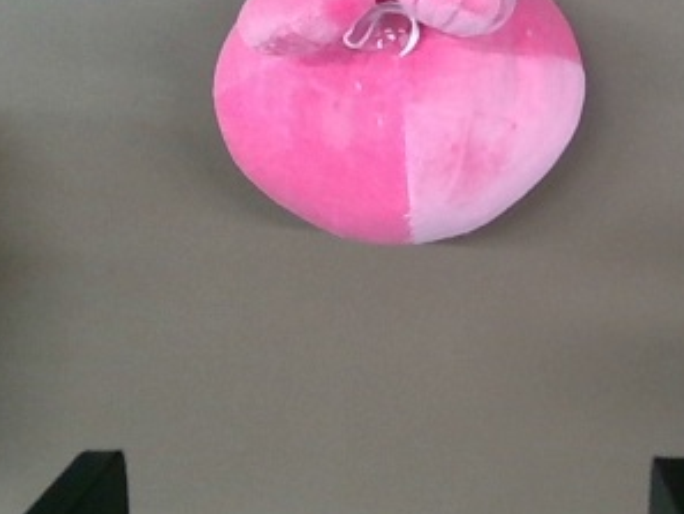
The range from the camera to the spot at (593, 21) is 50 centimeters.
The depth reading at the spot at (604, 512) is 58 centimeters.
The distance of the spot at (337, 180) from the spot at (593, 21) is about 19 centimeters.
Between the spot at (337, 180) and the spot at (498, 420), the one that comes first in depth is the spot at (337, 180).
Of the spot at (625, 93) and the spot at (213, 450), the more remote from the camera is the spot at (213, 450).
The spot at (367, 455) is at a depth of 59 centimeters.
